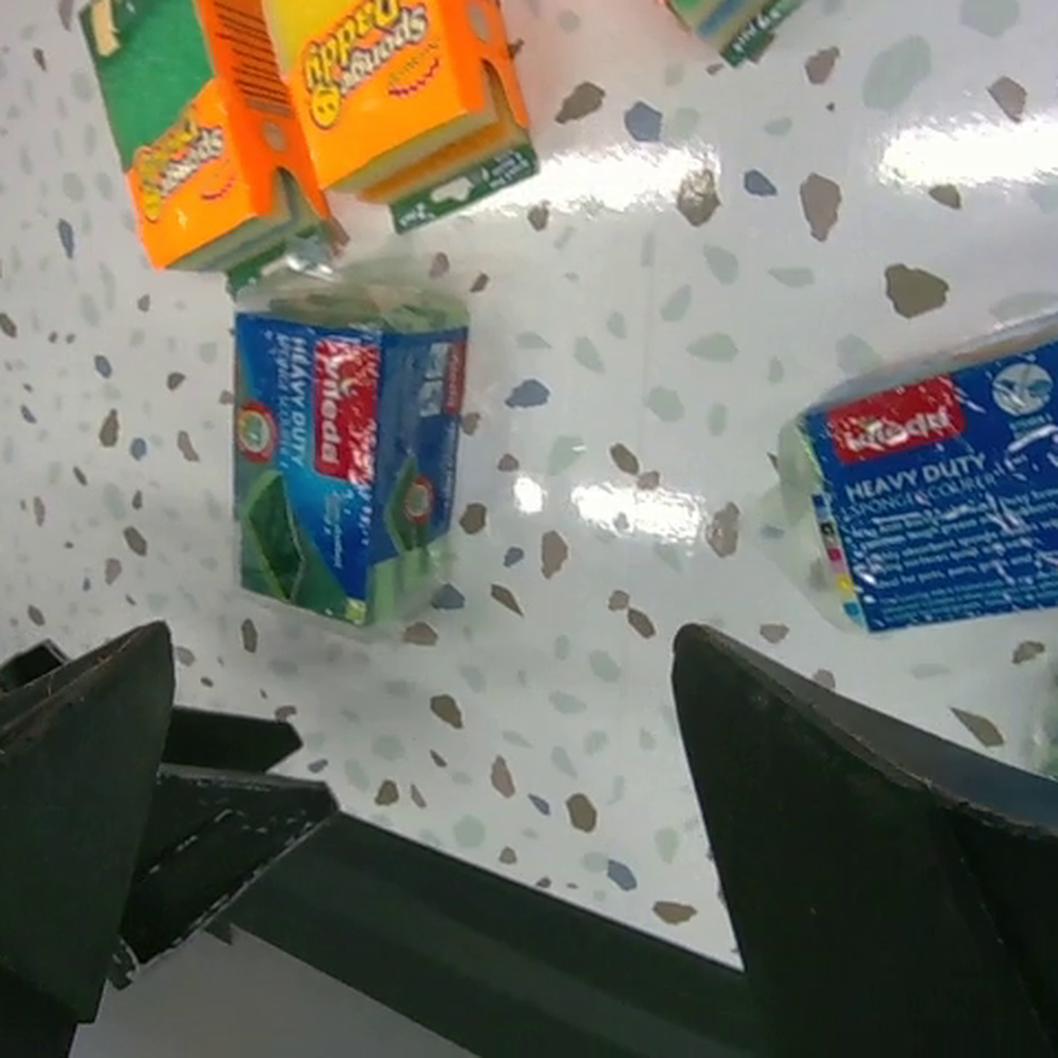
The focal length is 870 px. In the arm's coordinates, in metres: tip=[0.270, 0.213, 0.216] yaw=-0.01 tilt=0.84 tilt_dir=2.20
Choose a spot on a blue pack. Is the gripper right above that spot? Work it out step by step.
Blue pack: pixel (964, 468)
Spot straight below the gripper: (738, 483)
Gap right in the image ≈ 0.073 m
Gap up in the image ≈ 0.021 m
Image right, in the arm's axes = (cos(yaw), sin(yaw)) = (cos(-0.01), sin(-0.01)) = (1.000, -0.010)
Image up, in the arm's axes = (-sin(yaw), cos(yaw)) = (0.010, 1.000)
Move = gap right · image right + gap up · image up = 0.073 · (1.000, -0.010) + 0.021 · (0.010, 1.000) = (0.073, 0.020) m
Target = tip + move = (0.270, 0.213) + (0.073, 0.020) = (0.343, 0.233) m
Length of the move = √(0.073² + 0.020²) = 0.076 m
Lined up (within 0.02 m)? 0.076 ≥ 0.02, so no
